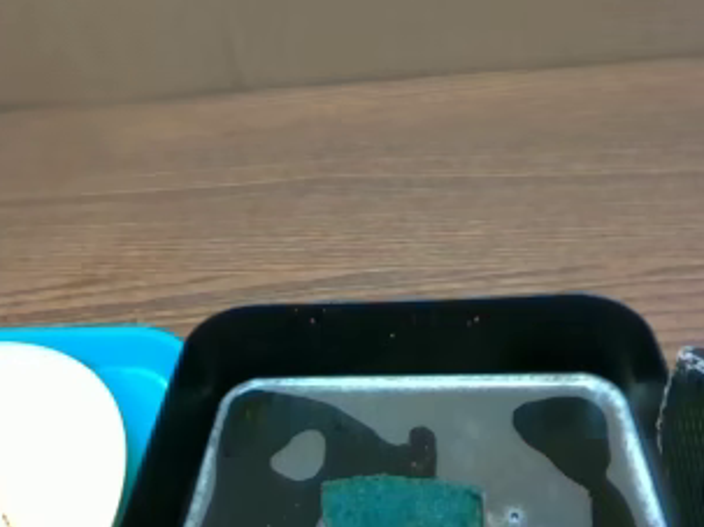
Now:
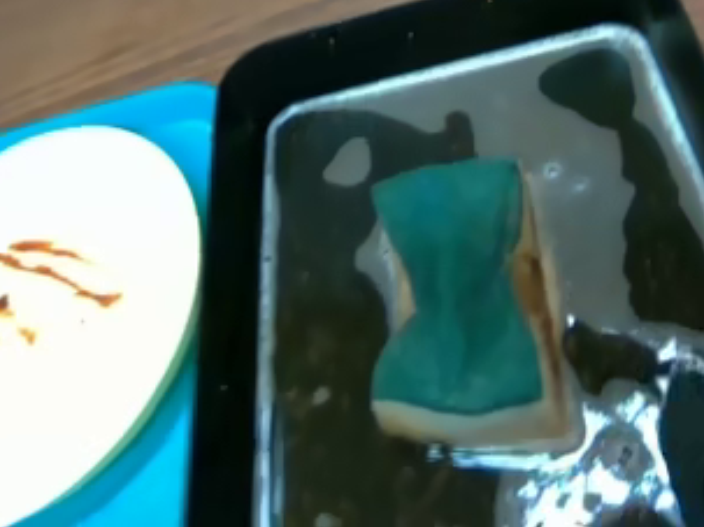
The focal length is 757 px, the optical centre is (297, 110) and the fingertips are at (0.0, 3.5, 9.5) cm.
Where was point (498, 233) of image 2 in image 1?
out of view
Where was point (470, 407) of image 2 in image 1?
out of view
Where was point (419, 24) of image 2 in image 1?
[402, 327]
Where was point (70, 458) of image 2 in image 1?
out of view
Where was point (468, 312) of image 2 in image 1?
out of view
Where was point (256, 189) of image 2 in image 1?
[196, 459]
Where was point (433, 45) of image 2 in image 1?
[411, 352]
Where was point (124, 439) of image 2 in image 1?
out of view
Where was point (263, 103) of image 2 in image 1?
[226, 370]
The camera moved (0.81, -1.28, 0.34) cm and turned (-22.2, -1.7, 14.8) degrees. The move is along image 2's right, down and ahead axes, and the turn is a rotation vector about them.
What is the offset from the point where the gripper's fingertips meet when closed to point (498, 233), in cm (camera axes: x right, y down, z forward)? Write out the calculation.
Same point in image 1: out of view, so can't triangulate
Estimated depth ~ 25.4 cm
Right of the camera = (x - centre x) * depth / focal length = (498 - 297) * 25.4 / 757 = 6.7 cm
Down from the camera = (y - centre y) * depth / focal length = (233 - 110) * 25.4 / 757 = 4.1 cm
From the fingertips = (right, down, depth) - fingertips = (6.7, 4.1, 25.4) - (0.0, 3.5, 9.5) = (6.7, 0.6, 15.9) cm
Between the fingers? no
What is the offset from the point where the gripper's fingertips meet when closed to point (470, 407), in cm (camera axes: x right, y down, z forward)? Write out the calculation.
Same point in image 1: out of view, so can't triangulate
Estimated depth ~ 22.4 cm
Right of the camera = (x - centre x) * depth / focal length = (470 - 297) * 22.4 / 757 = 5.1 cm
Down from the camera = (y - centre y) * depth / focal length = (407 - 110) * 22.4 / 757 = 8.8 cm
From the fingertips = (right, down, depth) - fingertips = (5.1, 8.8, 22.4) - (0.0, 3.5, 9.5) = (5.1, 5.3, 12.9) cm
Between the fingers? no
